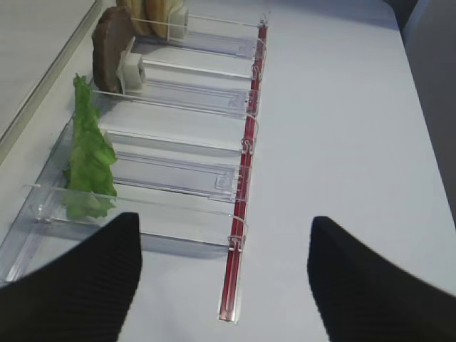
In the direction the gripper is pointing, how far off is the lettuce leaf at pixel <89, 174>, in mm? About 142 millimetres, forward only.
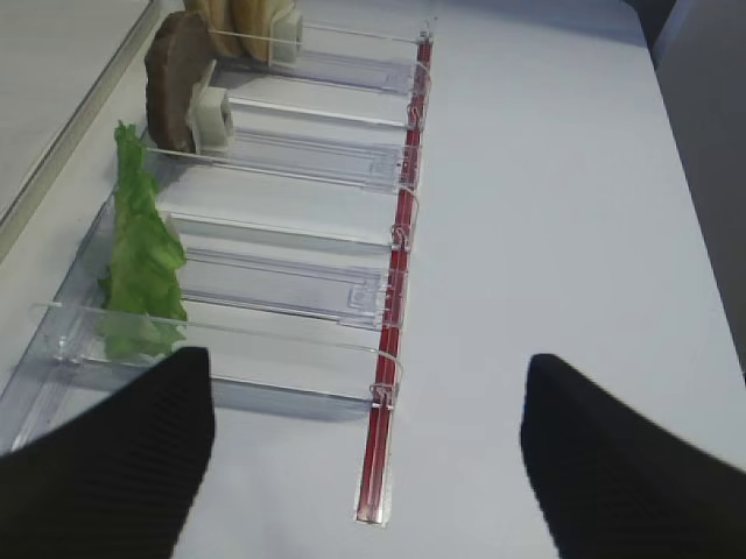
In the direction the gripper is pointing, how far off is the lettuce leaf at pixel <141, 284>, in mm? About 142 millimetres, forward only.
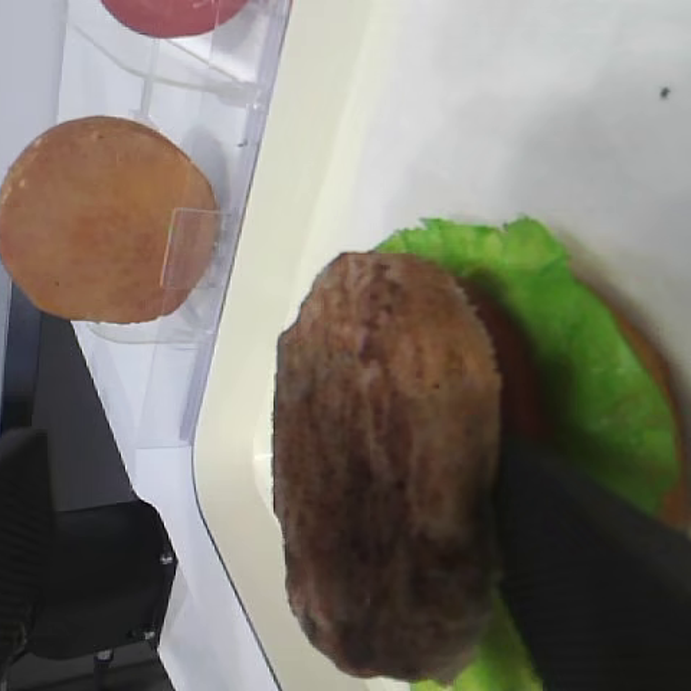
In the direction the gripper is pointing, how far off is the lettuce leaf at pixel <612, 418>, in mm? About 10 millimetres, forward only.
